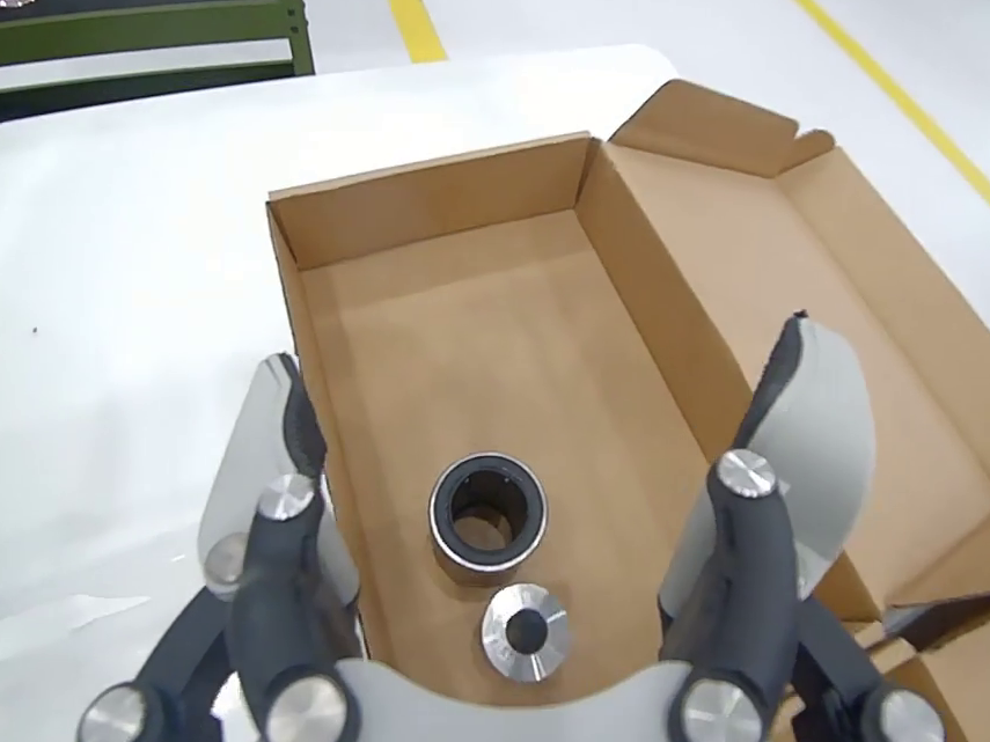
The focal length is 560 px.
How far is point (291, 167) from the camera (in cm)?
41.2
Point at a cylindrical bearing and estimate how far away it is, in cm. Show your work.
Position in the image: (489, 505)
Edges: (488, 453), (488, 582)
Apparent span = 582 − 453 = 129 px
True span ≈ 6.0 cm
Depth = focal length × true span ÷ apparent span = 560 × 6.0 ÷ 129 = 26.0 cm
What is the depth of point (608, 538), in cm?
30.4
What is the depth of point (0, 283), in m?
0.341
